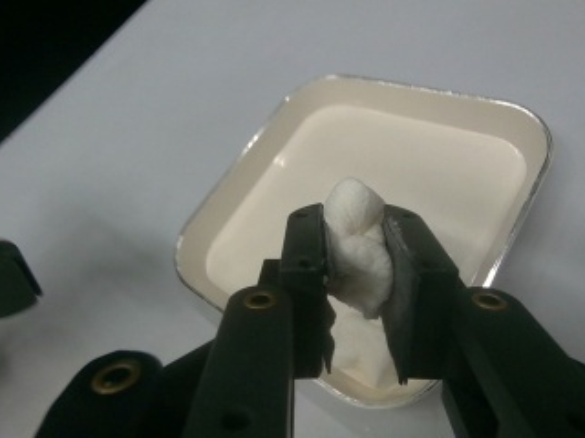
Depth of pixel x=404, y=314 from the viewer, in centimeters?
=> About 8.1 centimeters.
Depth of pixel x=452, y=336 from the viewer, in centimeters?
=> About 7.4 centimeters.
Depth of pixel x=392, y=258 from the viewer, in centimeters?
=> About 9.4 centimeters.
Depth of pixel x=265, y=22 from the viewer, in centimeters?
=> About 34.4 centimeters.
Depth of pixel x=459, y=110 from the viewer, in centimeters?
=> About 19.6 centimeters.
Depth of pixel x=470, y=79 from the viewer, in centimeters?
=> About 22.0 centimeters.
